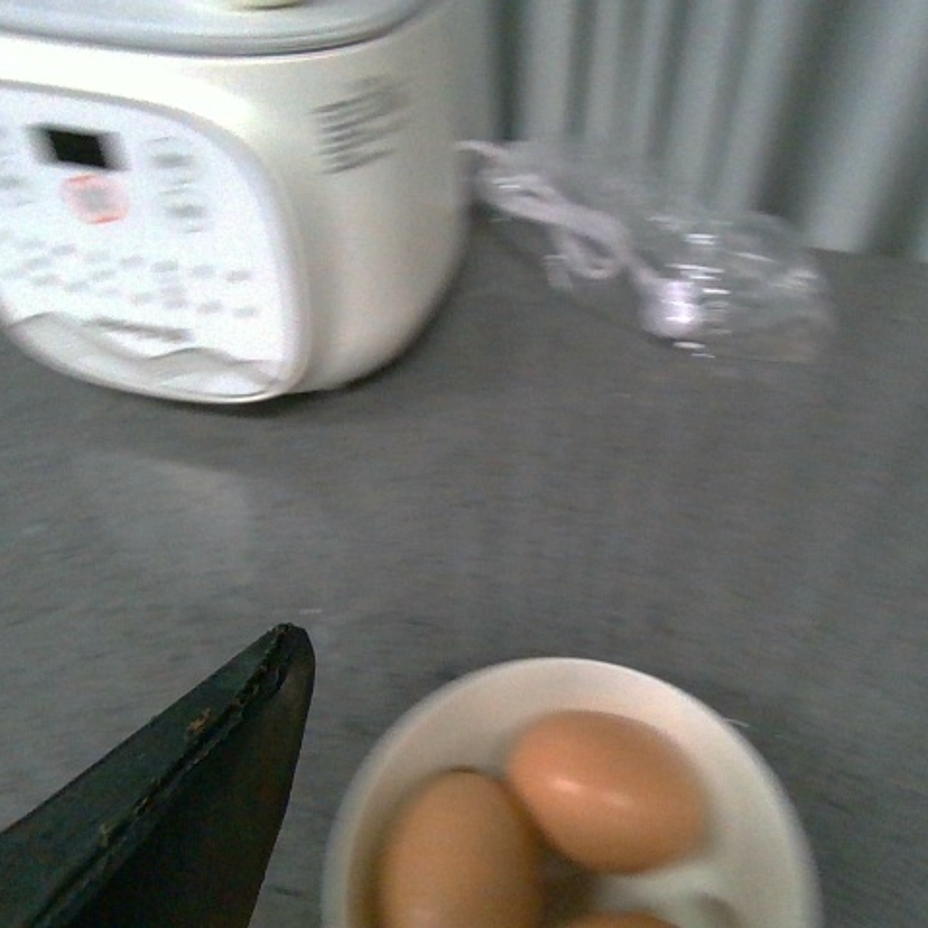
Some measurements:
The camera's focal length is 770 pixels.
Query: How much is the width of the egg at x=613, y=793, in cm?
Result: approximately 4.4 cm
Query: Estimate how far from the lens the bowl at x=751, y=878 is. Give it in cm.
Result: approximately 20.4 cm
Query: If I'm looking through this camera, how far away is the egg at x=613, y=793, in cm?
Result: approximately 20.8 cm
